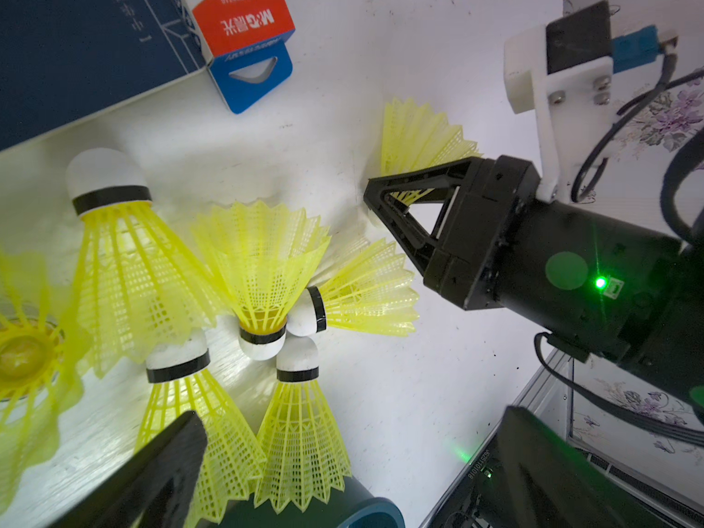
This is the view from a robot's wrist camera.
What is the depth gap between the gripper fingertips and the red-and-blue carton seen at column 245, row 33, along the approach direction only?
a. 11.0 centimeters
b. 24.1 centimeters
a
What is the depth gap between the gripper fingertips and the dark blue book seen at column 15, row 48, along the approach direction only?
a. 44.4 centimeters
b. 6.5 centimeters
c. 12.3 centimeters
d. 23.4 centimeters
b
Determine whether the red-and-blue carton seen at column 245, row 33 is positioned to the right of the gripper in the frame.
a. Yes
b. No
b
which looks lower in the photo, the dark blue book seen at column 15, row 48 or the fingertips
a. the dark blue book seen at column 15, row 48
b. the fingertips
b
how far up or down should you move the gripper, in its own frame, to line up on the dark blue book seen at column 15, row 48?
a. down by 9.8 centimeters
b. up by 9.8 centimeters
b
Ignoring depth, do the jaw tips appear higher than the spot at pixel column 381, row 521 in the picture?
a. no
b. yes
b
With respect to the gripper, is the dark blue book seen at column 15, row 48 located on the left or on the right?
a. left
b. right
a
